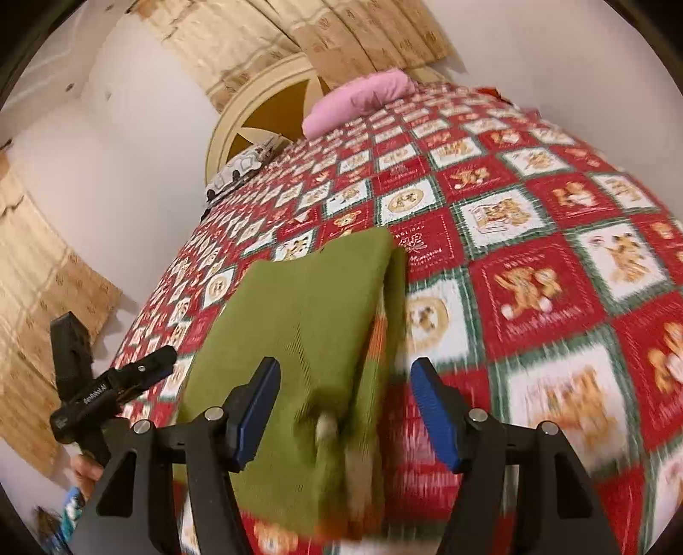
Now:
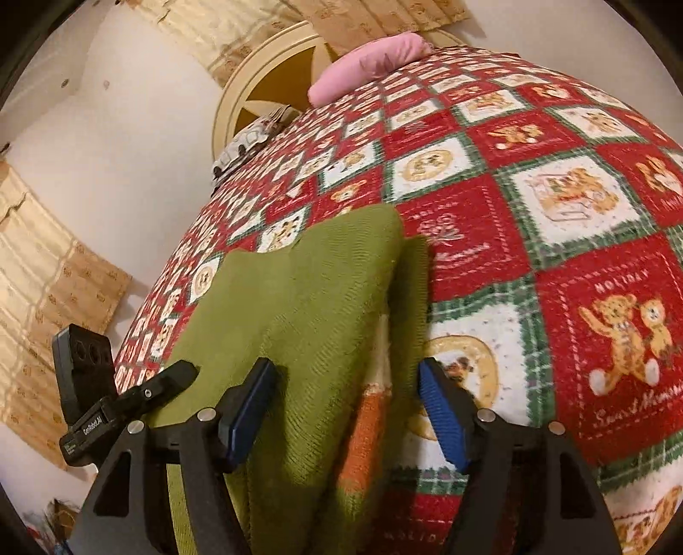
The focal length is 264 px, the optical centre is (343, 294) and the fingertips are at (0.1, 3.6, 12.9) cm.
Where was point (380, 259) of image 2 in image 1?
[379, 266]
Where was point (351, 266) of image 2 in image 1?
[358, 272]
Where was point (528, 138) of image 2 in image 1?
[477, 179]
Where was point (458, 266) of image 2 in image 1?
[423, 262]
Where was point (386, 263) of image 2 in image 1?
[383, 268]
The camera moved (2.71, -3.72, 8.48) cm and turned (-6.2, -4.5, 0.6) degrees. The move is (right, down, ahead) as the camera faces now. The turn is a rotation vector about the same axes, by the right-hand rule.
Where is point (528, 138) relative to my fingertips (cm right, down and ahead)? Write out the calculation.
Match in image 1: (477, 179)
Lens distortion: too large to triangulate
Estimated depth ≈ 14.1 cm
Right of the camera ≈ 14.4 cm
Down from the camera ≈ -12.2 cm
From the fingertips = (right, down, depth) − fingertips = (14.4, -12.2, 14.1) − (0.1, 3.6, 12.9) = (14.3, -15.8, 1.2) cm
Would the fingertips close on that exact spot? no
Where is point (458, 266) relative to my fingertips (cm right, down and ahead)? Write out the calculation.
Match in image 1: (423, 262)
Lens distortion: small
Without the rotation = (423, 262) rotated by (6.2, 4.5, -0.6) degrees = (448, 230)
Parallax in y = 230 − 266 = -36 px
Pixels from centre = 230 − 294 = -64 px
Depth = (focal length × move down − pixels from centre × move ahead) ÷ parallax = (264 × (-3.72) − (-64) × 8.48) ÷ (-36) = (-982.08 − (-542.72)) ÷ (-36) = -439.36 ÷ (-36) = 12.2 cm
Right of the camera ≈ 5.7 cm
Down from the camera ≈ -1.4 cm
From the fingertips = (right, down, depth) − fingertips = (5.7, -1.4, 12.2) − (0.1, 3.6, 12.9) = (5.6, -5.0, -0.7) cm
Would the fingertips close on that exact spot? no
